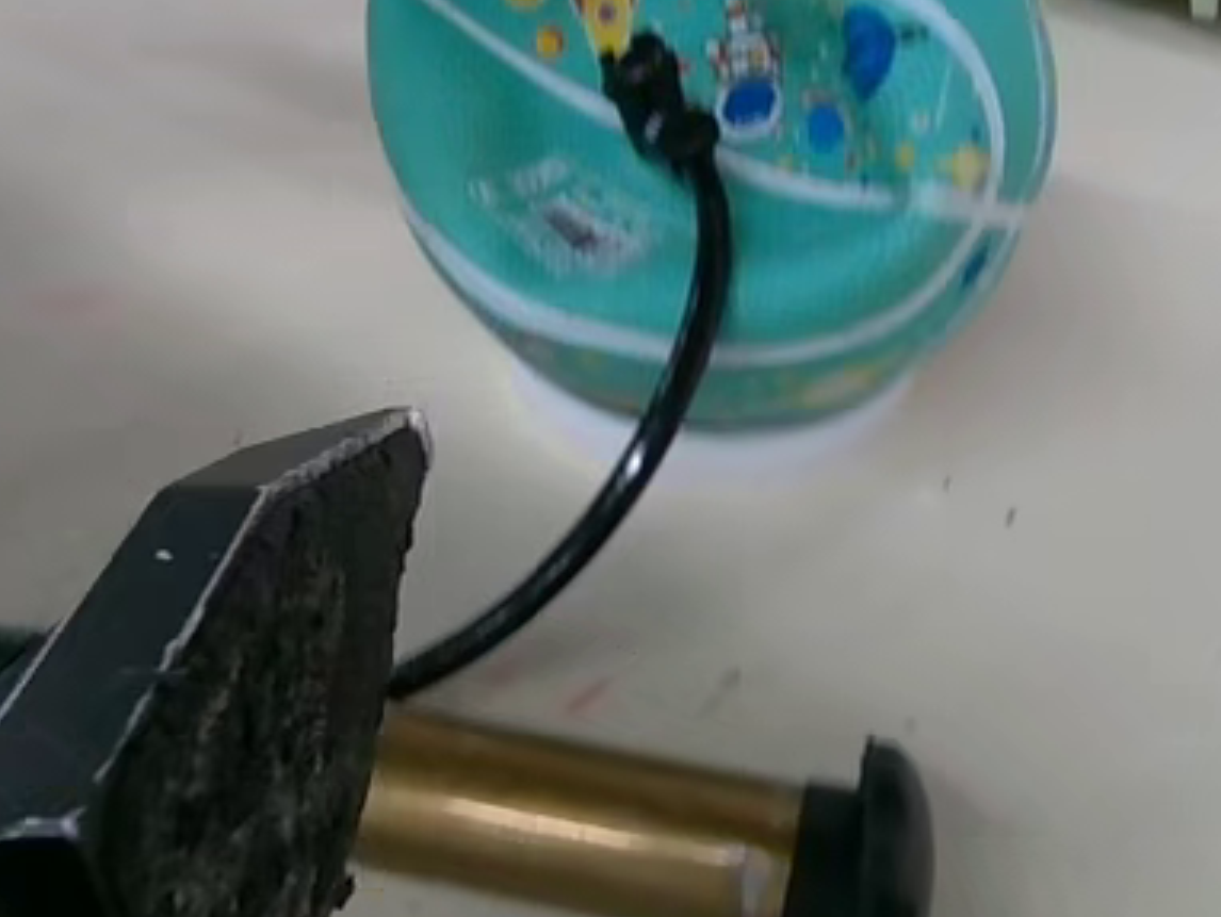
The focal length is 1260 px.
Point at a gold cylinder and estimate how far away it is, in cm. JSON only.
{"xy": [554, 822], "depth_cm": 21.1}
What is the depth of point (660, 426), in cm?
24.9
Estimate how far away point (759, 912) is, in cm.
20.4
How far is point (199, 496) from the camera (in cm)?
7.5
